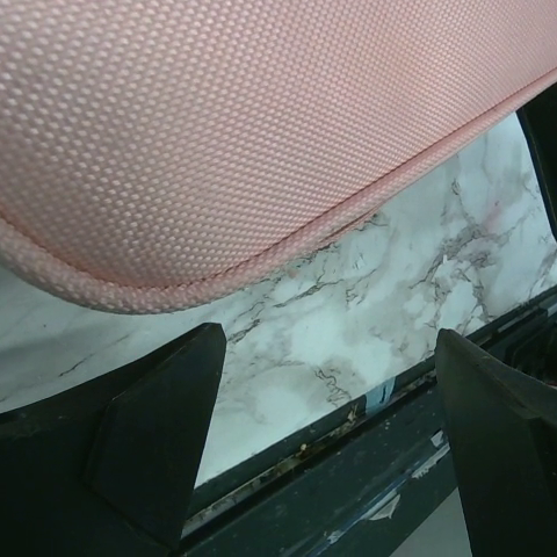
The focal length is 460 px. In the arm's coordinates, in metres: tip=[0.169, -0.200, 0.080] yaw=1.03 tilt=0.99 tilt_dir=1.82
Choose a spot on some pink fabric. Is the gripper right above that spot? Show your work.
Pink fabric: pixel (170, 147)
Spot straight below the gripper: (211, 302)
Error right in the image: about -0.056 m
Error up in the image: about 0.058 m
Image right, in the arm's axes = (cos(yaw), sin(yaw)) = (cos(1.03), sin(1.03)) = (0.515, 0.857)
Image up, in the arm's axes = (-sin(yaw), cos(yaw)) = (-0.857, 0.515)
Move = error right * image right + error up * image up = -0.056 * (0.515, 0.857) + 0.058 * (-0.857, 0.515) = (-0.079, -0.018) m
New position = tip + move = (0.169, -0.200) + (-0.079, -0.018) = (0.090, -0.218) m
Distance to move = sqrt((-0.079)^2 + (-0.018)^2) = 0.081 m
Lined up (within 0.02 m)? 0.081 >= 0.02, so no
